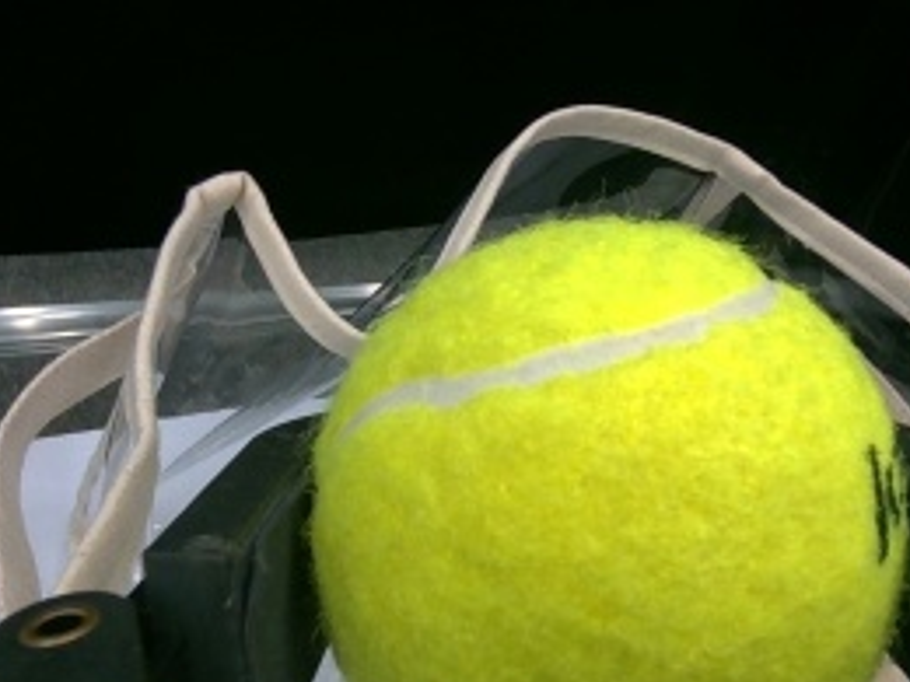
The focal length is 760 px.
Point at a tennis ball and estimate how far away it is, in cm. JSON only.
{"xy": [614, 526], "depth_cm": 6.4}
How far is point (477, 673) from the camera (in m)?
0.069
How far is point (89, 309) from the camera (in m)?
1.246
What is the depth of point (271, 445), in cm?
9.1
